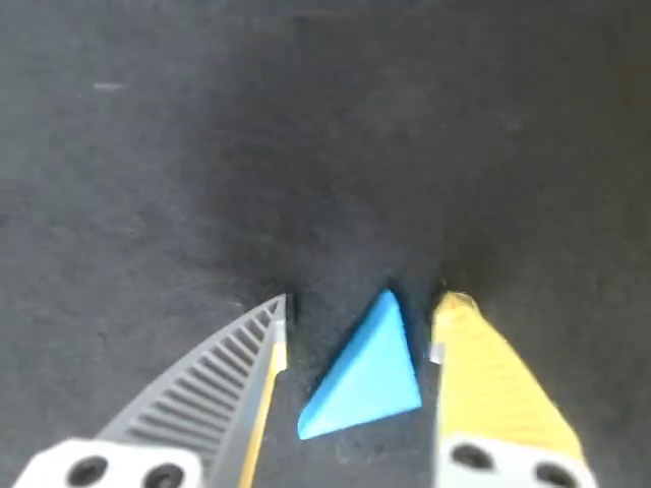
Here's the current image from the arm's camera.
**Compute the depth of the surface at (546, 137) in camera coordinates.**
3.7 inches

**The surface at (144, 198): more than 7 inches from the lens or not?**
no

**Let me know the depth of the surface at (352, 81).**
3.4 inches

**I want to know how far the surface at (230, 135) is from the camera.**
3.6 inches

